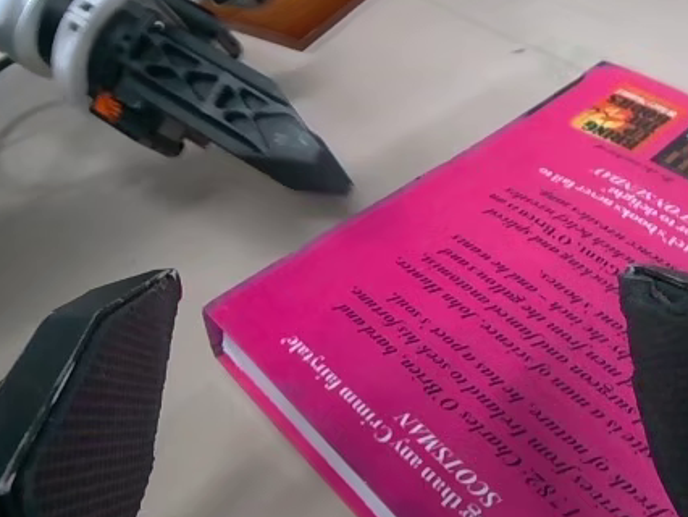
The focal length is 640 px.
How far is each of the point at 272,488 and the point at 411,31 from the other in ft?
1.078

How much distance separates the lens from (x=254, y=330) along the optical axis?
0.693 ft

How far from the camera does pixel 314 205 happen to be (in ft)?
1.034

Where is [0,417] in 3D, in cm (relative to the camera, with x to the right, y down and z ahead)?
(-3.4, 1.6, 6.3)

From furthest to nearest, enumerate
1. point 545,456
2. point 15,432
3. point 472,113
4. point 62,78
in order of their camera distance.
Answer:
point 472,113 → point 62,78 → point 545,456 → point 15,432

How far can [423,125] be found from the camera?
1.210ft

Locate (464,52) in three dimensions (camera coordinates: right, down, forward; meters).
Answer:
(0.081, -0.139, 0.423)

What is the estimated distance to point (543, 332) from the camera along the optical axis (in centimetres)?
21.0

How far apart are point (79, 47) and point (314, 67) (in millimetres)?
191

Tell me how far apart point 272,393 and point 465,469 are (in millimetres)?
63

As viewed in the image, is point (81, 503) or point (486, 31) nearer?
point (81, 503)

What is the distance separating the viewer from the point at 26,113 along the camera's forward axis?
0.371 meters

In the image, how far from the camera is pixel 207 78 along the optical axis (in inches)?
9.98

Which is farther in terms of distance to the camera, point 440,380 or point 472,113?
point 472,113

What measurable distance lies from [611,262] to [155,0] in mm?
206

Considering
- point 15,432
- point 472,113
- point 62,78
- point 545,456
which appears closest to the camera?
point 15,432

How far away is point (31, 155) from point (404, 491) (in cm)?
28.2

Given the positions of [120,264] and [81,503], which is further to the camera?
[120,264]

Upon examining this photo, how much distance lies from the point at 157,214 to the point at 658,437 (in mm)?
267

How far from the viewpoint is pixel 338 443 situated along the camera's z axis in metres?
0.185

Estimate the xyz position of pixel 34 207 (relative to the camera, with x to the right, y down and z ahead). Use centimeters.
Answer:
(-15.7, -2.6, 32.1)

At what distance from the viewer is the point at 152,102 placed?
0.826 ft

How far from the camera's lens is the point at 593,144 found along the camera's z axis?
11.09 inches
